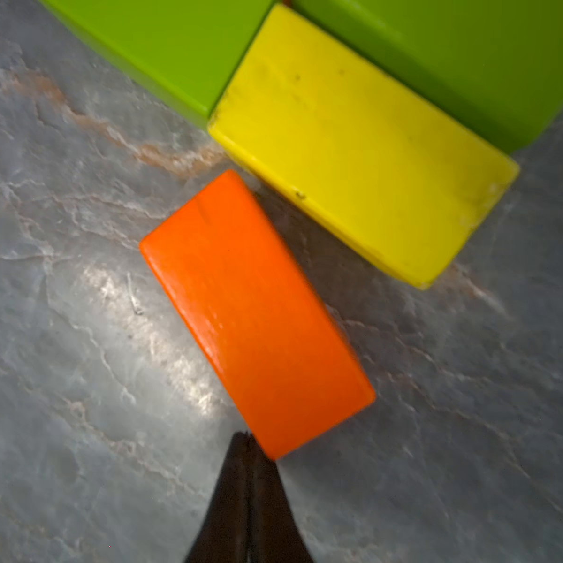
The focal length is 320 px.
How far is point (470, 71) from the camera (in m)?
0.062
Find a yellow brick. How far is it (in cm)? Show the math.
Position in the image: (378, 165)
Edge pixels: (236, 71), (472, 232)
Size in the image = √((472 - 236)² + (232 - 71)²) = 286 px
Real size ≈ 5.9 cm
Depth = focal length × real size / size in the image = 320 × 5.9 / 286 = 6.6 cm
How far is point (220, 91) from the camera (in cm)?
7.1
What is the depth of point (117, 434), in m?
0.116
